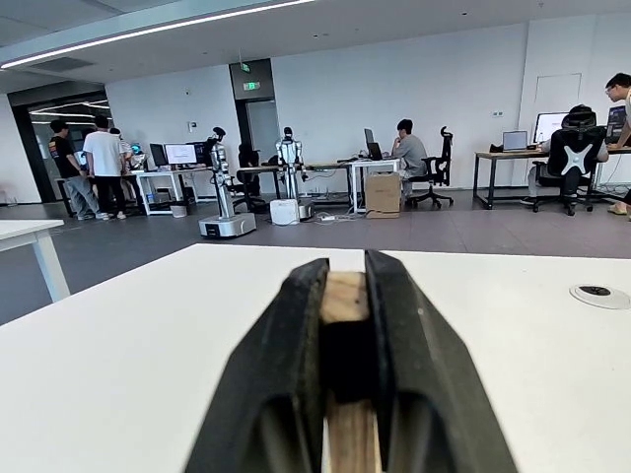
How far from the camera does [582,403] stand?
0.681ft

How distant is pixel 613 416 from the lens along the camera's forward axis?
0.640ft

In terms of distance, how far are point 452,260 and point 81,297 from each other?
54.9 cm

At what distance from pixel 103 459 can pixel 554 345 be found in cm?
36.4

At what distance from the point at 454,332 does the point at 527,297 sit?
35.2cm

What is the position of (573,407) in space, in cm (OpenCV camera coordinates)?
(16.6, 10.8, 20.6)

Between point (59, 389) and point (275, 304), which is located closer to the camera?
point (275, 304)

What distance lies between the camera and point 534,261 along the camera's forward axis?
43.2 centimetres

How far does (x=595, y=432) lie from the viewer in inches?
7.31

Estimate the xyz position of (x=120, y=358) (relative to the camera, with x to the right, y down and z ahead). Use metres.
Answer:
(-0.211, 0.105, 0.296)

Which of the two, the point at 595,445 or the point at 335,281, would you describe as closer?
the point at 335,281

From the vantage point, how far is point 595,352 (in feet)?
0.839

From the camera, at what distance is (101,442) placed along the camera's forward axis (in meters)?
0.207

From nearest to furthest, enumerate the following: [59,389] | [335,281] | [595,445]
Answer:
1. [335,281]
2. [595,445]
3. [59,389]

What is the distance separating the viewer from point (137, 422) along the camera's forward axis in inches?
8.72

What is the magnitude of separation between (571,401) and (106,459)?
0.320 meters

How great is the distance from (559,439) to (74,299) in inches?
22.36

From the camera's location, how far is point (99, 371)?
27.8cm

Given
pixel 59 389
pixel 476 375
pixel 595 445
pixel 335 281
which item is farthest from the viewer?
pixel 59 389

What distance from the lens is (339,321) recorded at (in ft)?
0.233

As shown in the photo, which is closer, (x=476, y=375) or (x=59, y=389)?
(x=476, y=375)

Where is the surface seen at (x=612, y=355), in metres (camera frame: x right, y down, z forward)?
(0.236, 0.088, 0.250)

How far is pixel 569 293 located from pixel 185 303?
0.475 meters
